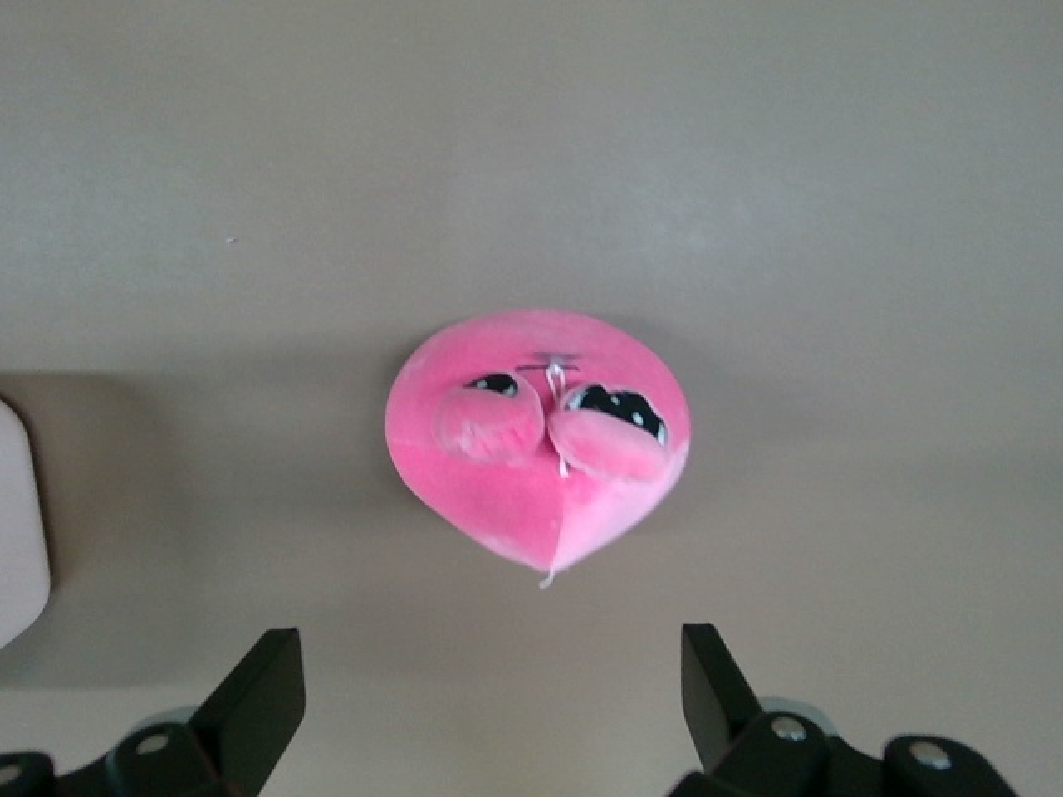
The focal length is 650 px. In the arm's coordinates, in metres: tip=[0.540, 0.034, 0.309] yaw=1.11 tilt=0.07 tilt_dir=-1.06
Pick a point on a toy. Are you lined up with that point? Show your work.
Toy: pixel (537, 424)
Going straight down, the gripper lands at: (522, 468)
Error right in the image ≈ 0.008 m
Error up in the image ≈ 0.027 m
Image right, in the arm's axes = (cos(yaw), sin(yaw)) = (cos(1.11), sin(1.11)) = (0.445, 0.896)
Image up, in the arm's axes = (-sin(yaw), cos(yaw)) = (-0.896, 0.445)
Move = error right · image right + error up · image up = 0.008 · (0.445, 0.896) + 0.027 · (-0.896, 0.445) = (-0.021, 0.019) m
Target = tip + move = (0.540, 0.034) + (-0.021, 0.019) = (0.519, 0.053) m
Length of the move = √((-0.021)² + 0.019²) = 0.028 m
Lined up (within 0.02 m)? 0.028 ≥ 0.02, so no
